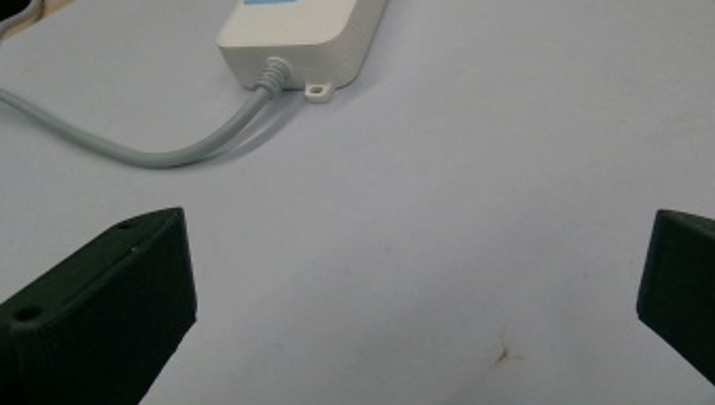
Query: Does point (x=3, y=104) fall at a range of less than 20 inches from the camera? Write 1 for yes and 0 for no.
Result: 1
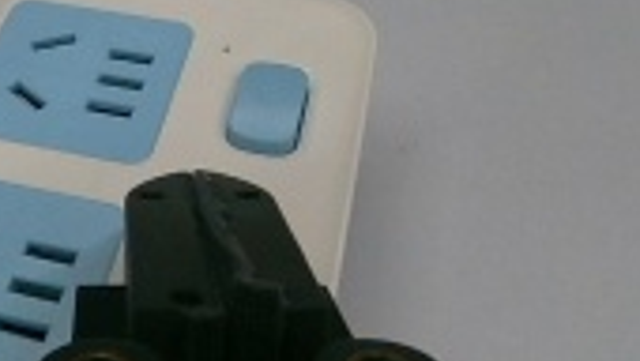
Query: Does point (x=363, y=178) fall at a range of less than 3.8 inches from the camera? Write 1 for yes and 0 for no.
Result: 0
